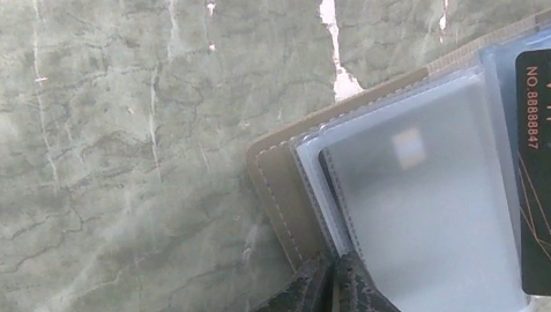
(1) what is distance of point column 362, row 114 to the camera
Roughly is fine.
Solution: 14cm
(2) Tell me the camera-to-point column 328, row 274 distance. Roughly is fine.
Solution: 14cm
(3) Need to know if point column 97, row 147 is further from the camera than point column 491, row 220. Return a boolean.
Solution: false
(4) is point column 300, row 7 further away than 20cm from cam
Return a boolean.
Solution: false
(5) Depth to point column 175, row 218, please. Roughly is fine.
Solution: 14cm
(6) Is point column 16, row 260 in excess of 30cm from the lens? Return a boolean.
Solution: false
